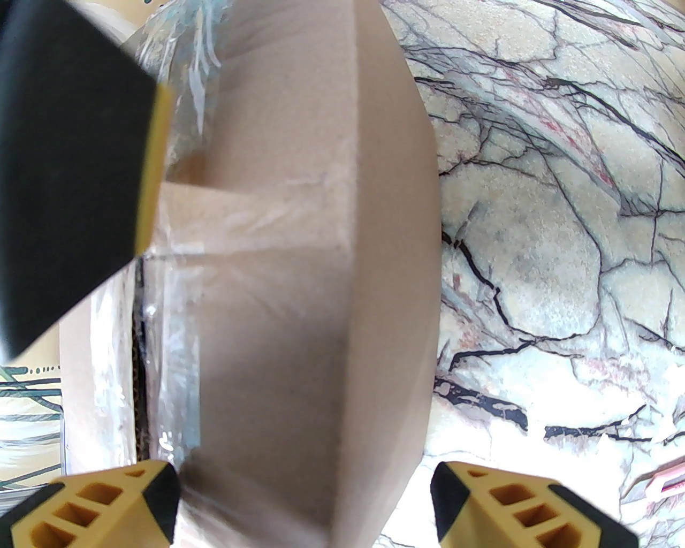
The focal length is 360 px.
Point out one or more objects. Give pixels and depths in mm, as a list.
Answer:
- box [300,299]: 76 mm

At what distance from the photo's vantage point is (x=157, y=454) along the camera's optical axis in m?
0.096

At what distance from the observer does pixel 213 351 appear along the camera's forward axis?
8.3 centimetres

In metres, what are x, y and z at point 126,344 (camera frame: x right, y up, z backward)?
(-0.055, -0.020, -0.097)

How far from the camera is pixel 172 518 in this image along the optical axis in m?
0.079

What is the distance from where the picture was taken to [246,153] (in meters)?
0.081

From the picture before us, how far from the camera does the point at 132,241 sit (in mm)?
62

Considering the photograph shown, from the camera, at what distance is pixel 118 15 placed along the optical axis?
34.0 centimetres

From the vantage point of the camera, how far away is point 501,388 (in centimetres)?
18.8

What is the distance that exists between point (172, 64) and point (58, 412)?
0.637m

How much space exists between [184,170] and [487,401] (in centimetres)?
20.5

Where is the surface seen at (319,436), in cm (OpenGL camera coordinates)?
(0.3, -3.5, -7.3)

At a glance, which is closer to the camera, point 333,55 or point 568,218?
point 333,55

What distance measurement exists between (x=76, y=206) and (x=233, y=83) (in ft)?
0.186

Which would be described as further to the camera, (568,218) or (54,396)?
(54,396)

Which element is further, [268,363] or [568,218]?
[568,218]

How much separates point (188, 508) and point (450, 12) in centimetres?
35.8

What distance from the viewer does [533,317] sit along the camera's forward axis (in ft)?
0.598
